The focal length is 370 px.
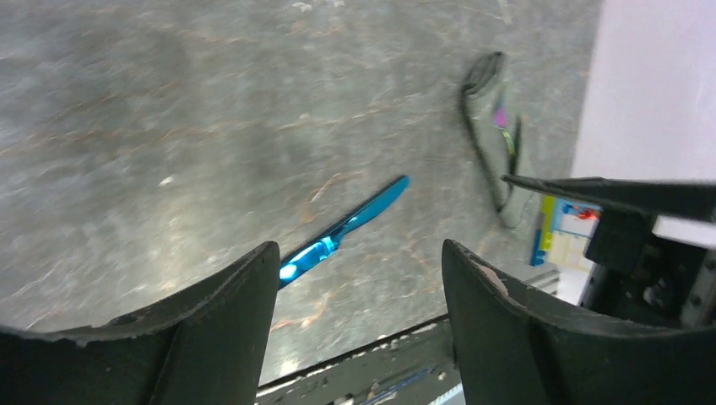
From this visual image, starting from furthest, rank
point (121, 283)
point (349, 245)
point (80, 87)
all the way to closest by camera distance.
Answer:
point (349, 245) > point (121, 283) > point (80, 87)

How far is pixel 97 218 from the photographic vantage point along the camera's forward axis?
193 millimetres

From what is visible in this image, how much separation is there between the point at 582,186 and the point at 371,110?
173mm

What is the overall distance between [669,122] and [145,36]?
31.30 inches

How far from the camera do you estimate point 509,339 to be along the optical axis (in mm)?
80

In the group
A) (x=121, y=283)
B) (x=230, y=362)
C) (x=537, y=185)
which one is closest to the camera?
(x=230, y=362)

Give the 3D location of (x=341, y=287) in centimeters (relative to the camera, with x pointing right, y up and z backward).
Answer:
(-2.0, -7.5, -32.9)

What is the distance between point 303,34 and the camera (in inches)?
10.16

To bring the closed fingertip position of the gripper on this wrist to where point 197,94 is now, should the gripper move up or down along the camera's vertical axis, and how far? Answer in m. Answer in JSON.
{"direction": "up", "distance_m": 0.084}

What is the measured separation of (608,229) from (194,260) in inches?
10.97

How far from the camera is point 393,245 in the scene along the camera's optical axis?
14.57 inches

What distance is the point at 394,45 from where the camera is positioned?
322mm

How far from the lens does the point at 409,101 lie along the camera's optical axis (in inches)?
13.72

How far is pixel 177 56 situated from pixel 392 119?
0.607ft

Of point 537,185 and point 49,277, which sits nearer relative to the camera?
point 49,277

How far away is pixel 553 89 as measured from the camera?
0.58m

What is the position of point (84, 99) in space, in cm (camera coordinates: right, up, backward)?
(-14.0, 5.2, -18.1)

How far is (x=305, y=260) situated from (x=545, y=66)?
479 millimetres

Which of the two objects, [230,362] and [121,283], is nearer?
[230,362]

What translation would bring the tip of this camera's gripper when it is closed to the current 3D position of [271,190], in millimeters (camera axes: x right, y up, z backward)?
(-64, 28, -113)

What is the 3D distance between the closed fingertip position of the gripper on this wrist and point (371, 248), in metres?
0.20

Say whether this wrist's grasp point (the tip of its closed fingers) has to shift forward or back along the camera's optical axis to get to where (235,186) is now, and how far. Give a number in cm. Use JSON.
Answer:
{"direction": "forward", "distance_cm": 9.4}

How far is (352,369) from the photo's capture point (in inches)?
14.09

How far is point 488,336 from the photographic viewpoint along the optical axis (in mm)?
94

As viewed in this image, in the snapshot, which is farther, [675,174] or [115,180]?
[675,174]

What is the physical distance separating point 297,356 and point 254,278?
0.22 metres

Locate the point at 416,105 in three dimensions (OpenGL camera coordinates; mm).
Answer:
(52, 96, -356)
